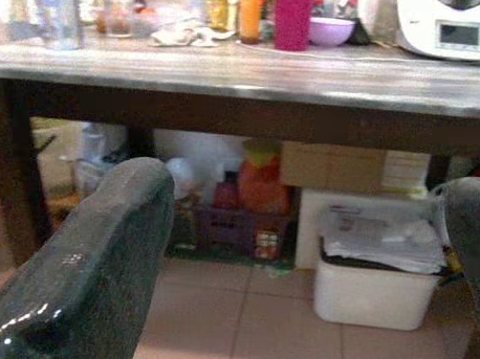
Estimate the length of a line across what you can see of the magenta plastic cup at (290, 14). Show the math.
Actual span ≈ 8.0 cm
Edge pixels: (274, 13), (310, 17)
Span in pixels = √((310 − 274)² + (17 − 13)²) = 36 px
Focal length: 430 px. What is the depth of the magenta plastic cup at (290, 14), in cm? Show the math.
Distance = focal length × actual span / span in pixels = 430 × 8.0 / 36 = 95.6 cm
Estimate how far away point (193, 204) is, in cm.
123.8
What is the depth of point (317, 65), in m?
0.847
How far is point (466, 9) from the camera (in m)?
0.993
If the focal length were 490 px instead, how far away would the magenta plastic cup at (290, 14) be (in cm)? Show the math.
Distance = focal length × actual span / span in pixels = 490 × 8.0 / 36 = 108.9 cm
